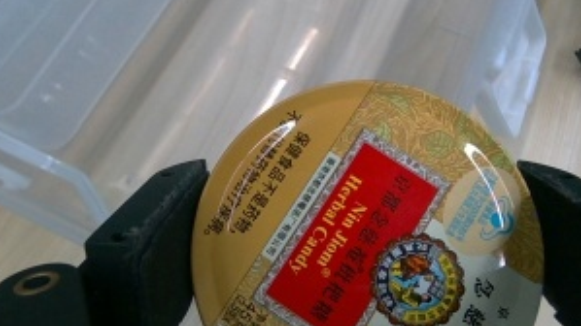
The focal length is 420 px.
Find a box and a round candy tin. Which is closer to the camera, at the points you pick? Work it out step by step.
Box: pixel (111, 39), depth ≈ 28.7 cm
Round candy tin: pixel (370, 245), depth ≈ 7.8 cm
Compare the depths: 7.8 < 28.7
Closer: round candy tin
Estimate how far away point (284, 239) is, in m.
0.078
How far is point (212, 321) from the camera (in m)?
0.076
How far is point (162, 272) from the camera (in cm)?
7.2
